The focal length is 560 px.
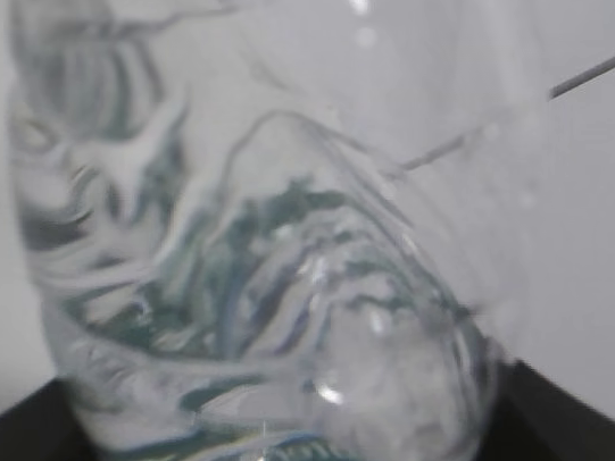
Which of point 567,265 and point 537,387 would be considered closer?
point 537,387

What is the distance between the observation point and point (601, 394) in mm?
324

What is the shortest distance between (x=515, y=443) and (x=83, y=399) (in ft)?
0.189

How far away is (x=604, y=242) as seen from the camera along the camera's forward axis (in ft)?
1.082

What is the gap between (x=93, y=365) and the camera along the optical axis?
89 mm

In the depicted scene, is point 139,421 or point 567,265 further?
point 567,265

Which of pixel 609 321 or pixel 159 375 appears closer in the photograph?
pixel 159 375

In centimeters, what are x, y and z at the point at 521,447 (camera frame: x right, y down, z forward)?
(2.5, 2.6, 6.8)

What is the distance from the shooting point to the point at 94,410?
0.255 feet

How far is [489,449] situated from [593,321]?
29.0 cm

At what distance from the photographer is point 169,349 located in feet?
0.371

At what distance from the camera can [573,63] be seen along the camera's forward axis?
32.9cm

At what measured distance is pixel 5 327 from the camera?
23.5cm

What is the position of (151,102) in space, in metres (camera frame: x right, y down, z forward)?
(-0.090, -0.074, 0.319)

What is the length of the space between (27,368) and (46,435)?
187mm

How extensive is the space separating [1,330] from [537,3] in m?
0.338

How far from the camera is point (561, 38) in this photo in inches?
13.04

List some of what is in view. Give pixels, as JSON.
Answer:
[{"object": "bottle", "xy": [260, 298]}]
